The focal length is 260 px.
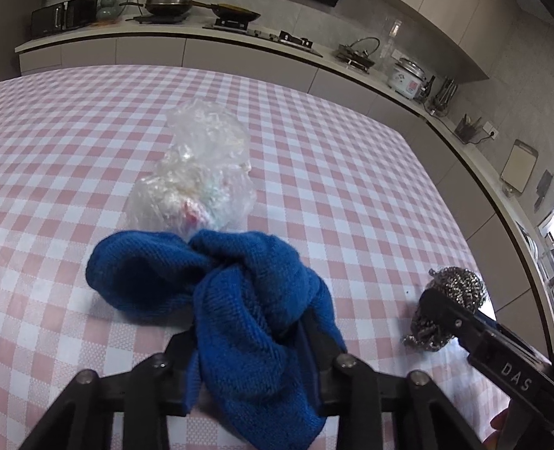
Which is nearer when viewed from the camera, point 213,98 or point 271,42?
point 213,98

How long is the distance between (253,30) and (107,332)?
1.763m

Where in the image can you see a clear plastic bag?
(197, 172)

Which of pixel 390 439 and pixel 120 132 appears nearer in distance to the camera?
pixel 390 439

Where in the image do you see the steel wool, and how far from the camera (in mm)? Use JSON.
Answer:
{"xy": [453, 293], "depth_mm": 145}

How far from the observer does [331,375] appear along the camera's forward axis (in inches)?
2.79

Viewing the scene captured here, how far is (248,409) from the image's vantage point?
3.35 inches

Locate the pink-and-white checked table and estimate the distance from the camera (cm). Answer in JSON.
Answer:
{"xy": [341, 172], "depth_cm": 26.1}

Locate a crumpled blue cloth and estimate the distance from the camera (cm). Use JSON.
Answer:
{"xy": [250, 297], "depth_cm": 9.2}

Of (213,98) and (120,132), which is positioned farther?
(213,98)

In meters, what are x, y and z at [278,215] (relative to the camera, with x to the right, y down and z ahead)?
(0.001, -0.007, 0.186)

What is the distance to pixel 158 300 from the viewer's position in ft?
0.335

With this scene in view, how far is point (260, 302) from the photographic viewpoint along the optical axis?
93 millimetres

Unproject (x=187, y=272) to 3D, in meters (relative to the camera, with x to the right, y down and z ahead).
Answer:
(-0.036, 0.019, 0.095)

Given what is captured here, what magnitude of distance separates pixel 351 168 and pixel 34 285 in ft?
1.004

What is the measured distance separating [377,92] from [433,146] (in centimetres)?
50.4

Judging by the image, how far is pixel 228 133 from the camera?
0.132 metres

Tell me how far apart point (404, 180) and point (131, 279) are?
1.111ft

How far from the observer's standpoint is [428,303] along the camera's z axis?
0.145 meters

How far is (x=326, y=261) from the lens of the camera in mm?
174

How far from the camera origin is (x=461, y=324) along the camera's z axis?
115 millimetres
